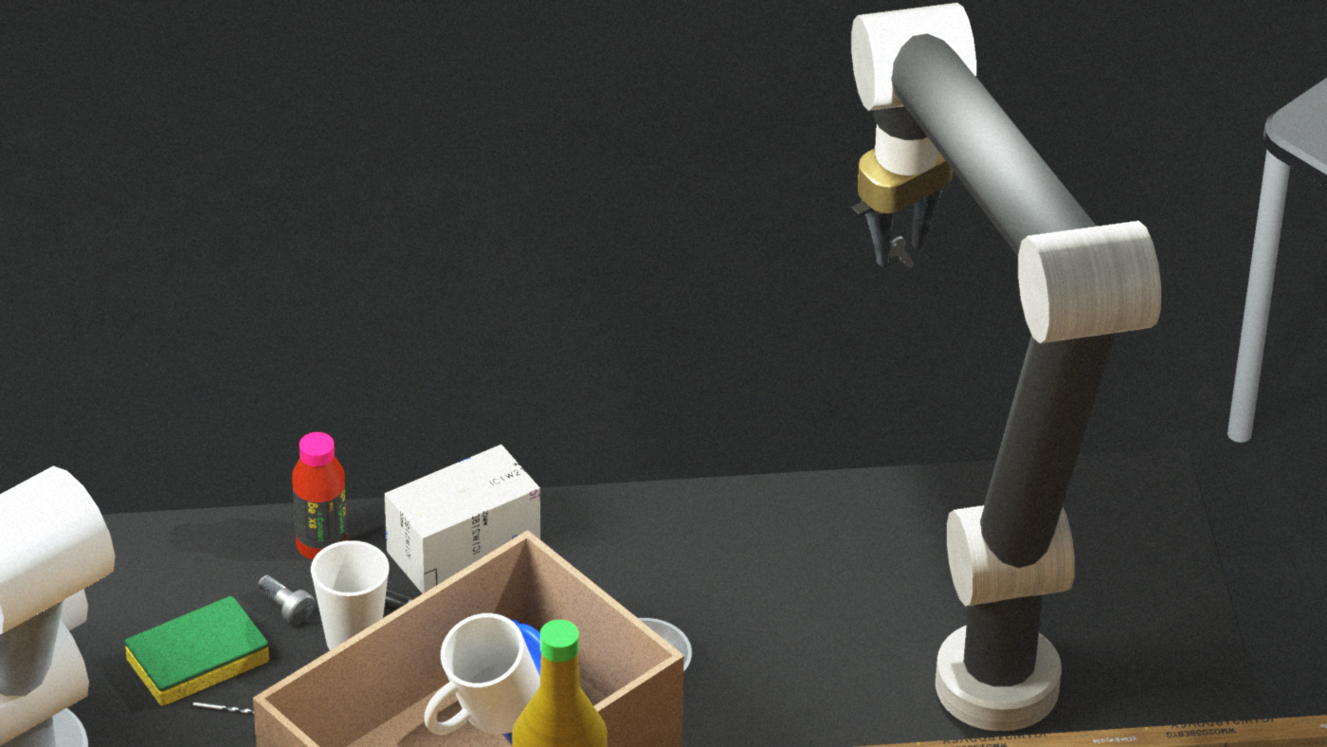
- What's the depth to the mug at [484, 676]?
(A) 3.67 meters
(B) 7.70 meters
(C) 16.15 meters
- A
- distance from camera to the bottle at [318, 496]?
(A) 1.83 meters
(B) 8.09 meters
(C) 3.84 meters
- C
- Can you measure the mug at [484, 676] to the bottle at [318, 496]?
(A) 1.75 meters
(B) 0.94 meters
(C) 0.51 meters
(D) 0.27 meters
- D
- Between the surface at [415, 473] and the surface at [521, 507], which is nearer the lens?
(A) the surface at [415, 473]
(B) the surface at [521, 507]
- B
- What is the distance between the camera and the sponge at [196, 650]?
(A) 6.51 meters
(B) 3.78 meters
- B
